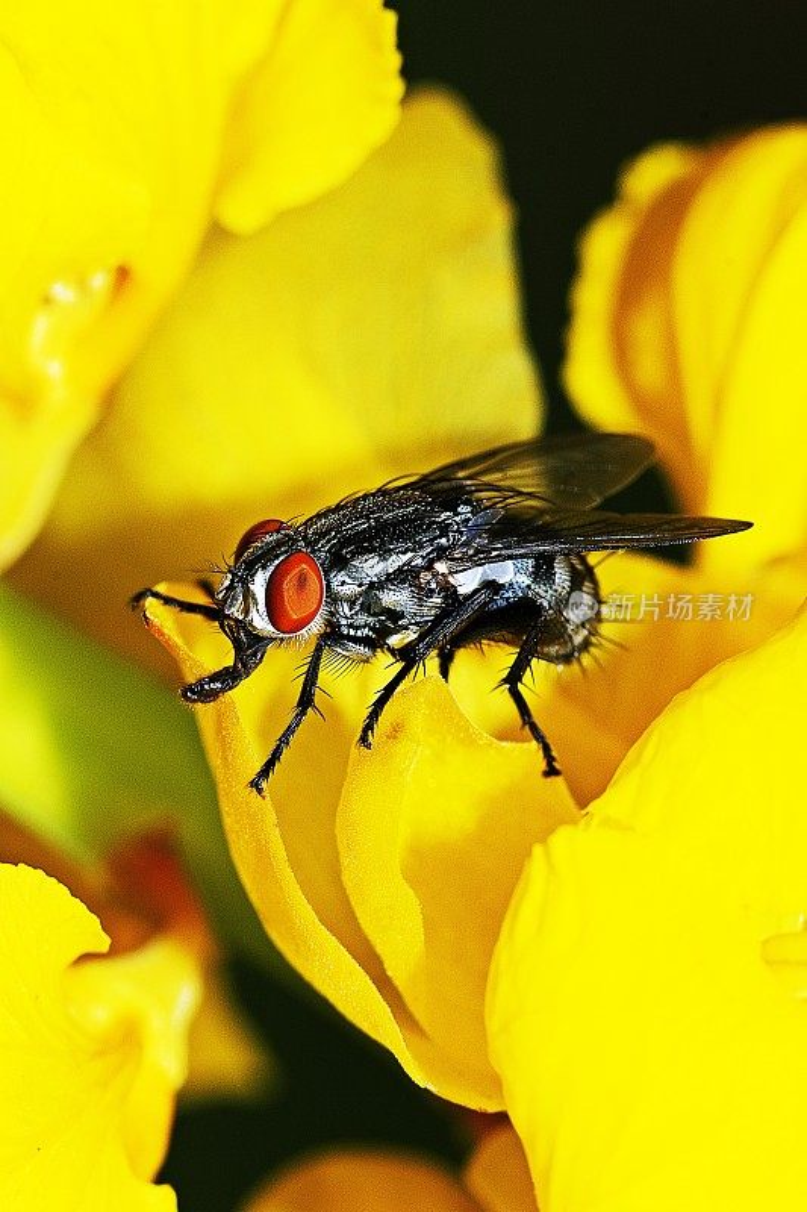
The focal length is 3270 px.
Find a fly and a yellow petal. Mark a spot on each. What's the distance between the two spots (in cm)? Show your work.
Fly: pixel (436, 570), depth: about 6.8 cm
Yellow petal: pixel (302, 370), depth: about 7.7 cm
Gap in the image plane: about 0.6 cm
Depth gap = 7.7 - 6.8 = 0.9 cm
Total distance = sqrt(gap in the image plane^2 + depth gap^2) = sqrt(0.6^2 + 0.9^2) = 1.1 cm
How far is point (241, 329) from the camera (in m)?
0.078
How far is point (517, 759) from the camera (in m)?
0.062
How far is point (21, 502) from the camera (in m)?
0.070
